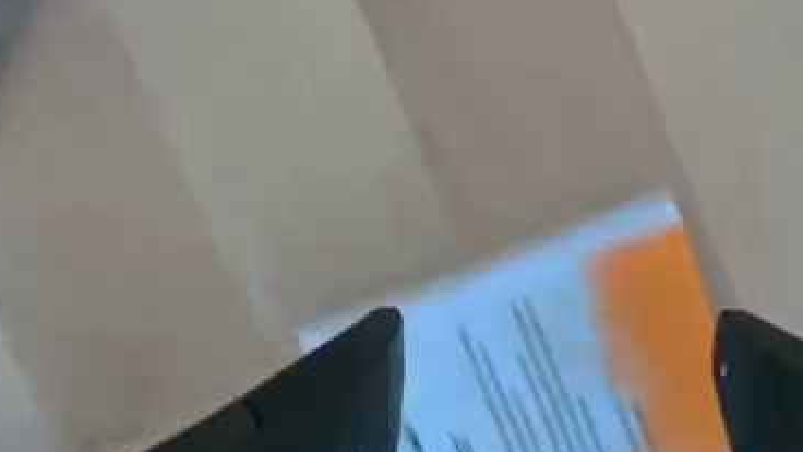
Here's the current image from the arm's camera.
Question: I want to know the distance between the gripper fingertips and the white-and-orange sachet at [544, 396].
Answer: 0.040 m

